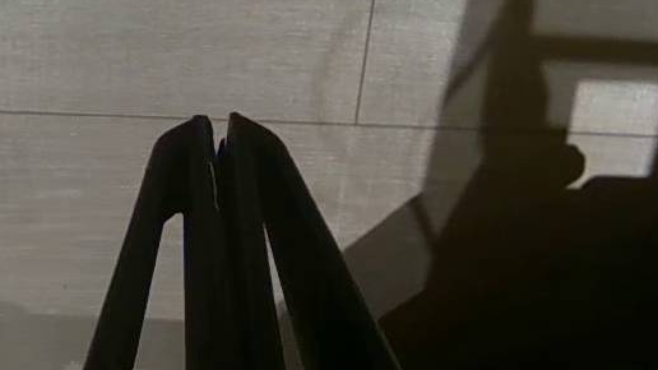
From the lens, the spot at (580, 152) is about 49.7 cm away.
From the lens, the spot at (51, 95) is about 42.4 cm away.
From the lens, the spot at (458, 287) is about 52.1 cm away.
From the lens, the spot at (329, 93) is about 45.5 cm away.
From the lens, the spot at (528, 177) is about 49.8 cm away.
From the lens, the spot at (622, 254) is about 53.1 cm away.
